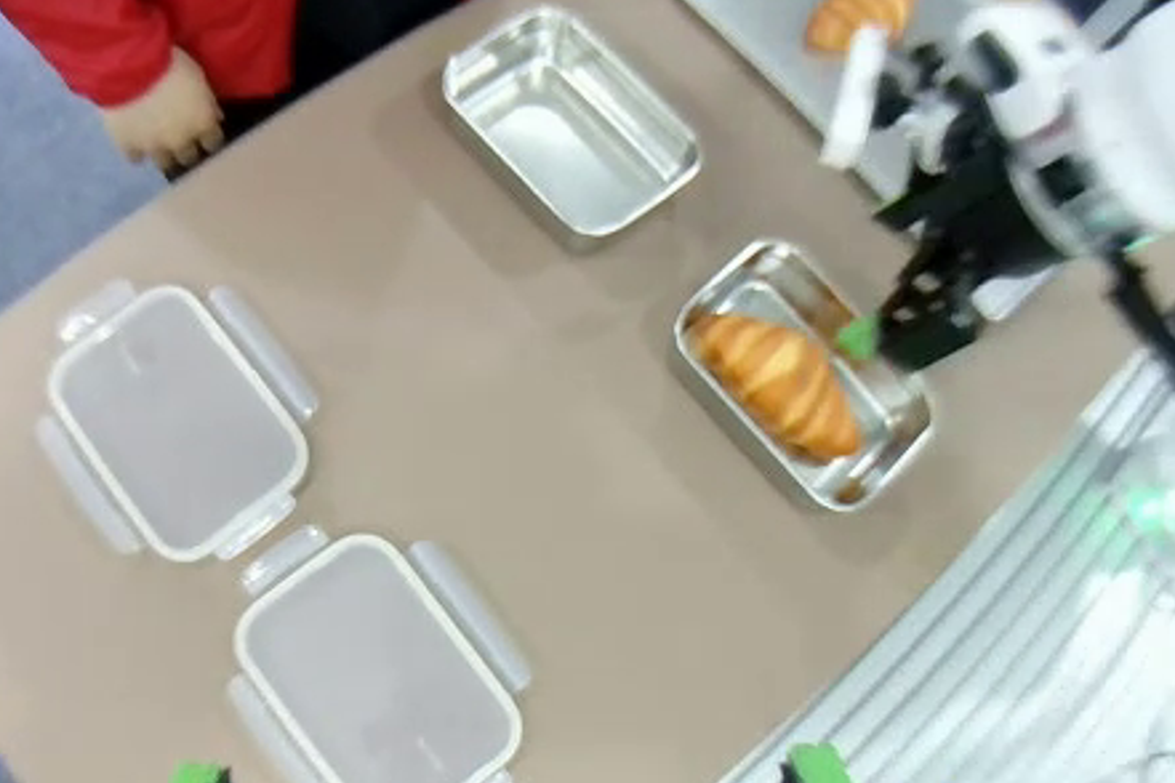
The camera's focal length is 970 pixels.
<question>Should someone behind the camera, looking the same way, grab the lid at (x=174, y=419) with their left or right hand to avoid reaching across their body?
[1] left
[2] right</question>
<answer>1</answer>
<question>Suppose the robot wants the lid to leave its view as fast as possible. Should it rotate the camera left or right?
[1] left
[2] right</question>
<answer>2</answer>
